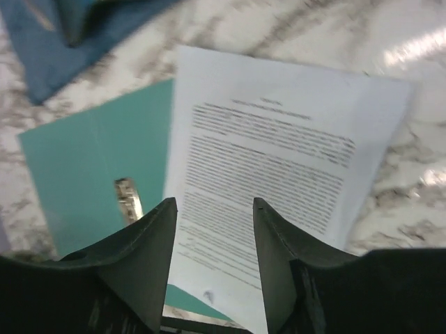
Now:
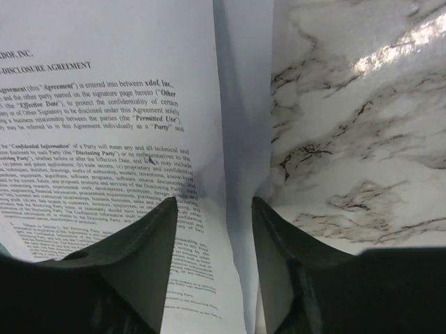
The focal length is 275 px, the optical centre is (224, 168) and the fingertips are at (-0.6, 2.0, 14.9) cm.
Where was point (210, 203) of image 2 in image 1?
[337, 215]
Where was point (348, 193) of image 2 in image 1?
[413, 226]
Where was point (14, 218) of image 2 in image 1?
[190, 186]
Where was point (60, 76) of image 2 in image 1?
[288, 118]
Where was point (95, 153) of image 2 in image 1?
[279, 163]
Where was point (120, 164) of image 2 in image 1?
[291, 174]
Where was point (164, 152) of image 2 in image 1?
[325, 175]
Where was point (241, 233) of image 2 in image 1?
[341, 240]
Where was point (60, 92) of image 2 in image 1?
[283, 125]
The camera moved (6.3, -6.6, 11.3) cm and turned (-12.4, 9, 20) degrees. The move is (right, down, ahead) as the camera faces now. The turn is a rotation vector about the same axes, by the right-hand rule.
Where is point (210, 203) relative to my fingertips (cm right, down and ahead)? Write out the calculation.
Same point in image 1: (337, 215)
Lens distortion: small
With the camera's turn undone = (337, 215) rotated by (12.4, -9, -20) degrees = (289, 123)
Shift in y = 123 - 203 = -80 px
Pixels from centre = 123 - 168 = -45 px
Depth = (focal length * move down - pixels from centre * move ahead) / shift = (275 * (-6.6) - (-45) * 11.3) / (-80) = (-1815 - (-508.5)) / (-80) = -1306.5 / (-80) = 16.3 cm
Right of the camera = (x - centre x) * depth / focal length = (210 - 224) * 16.3 / 275 = -0.8 cm
Down from the camera = (y - centre y) * depth / focal length = (203 - 168) * 16.3 / 275 = 2.1 cm
Offset = (right, down, depth) - fingertips = (-0.8, 2.1, 16.3) - (-0.6, 2.0, 14.9) = (-0.2, 0.1, 1.4) cm
Between the fingers? maybe
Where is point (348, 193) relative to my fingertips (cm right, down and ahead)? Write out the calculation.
Same point in image 1: (413, 226)
Lens distortion: small
With the camera's turn undone = (413, 226) rotated by (12.4, -9, -20) degrees = (354, 109)
Shift in y = 109 - 193 = -84 px
Pixels from centre = 109 - 168 = -59 px
Depth = (focal length * move down - pixels from centre * move ahead) / shift = (275 * (-6.6) - (-59) * 11.3) / (-84) = (-1815 - (-666.7)) / (-84) = -1148.3 / (-84) = 13.7 cm
Right of the camera = (x - centre x) * depth / focal length = (348 - 224) * 13.7 / 275 = 6.2 cm
Down from the camera = (y - centre y) * depth / focal length = (193 - 168) * 13.7 / 275 = 1.2 cm
Offset = (right, down, depth) - fingertips = (6.2, 1.2, 13.7) - (-0.6, 2.0, 14.9) = (6.8, -0.8, -1.2) cm
Between the fingers? no
